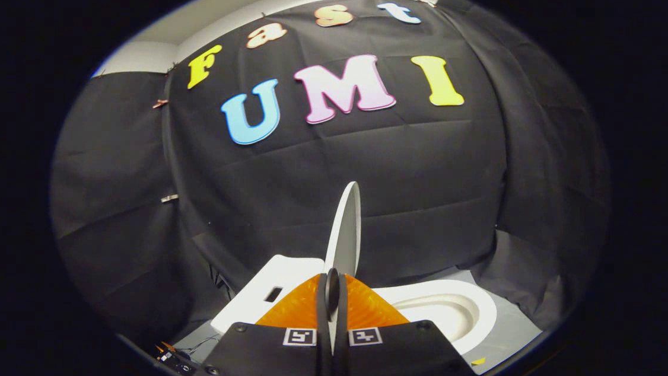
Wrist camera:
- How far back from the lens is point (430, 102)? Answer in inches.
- Its depth is about 26.4 inches.
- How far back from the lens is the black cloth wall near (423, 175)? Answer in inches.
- Its depth is about 29.0 inches.
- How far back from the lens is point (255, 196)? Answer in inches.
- Its depth is about 34.4 inches.
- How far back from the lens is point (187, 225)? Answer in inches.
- Its depth is about 37.5 inches.
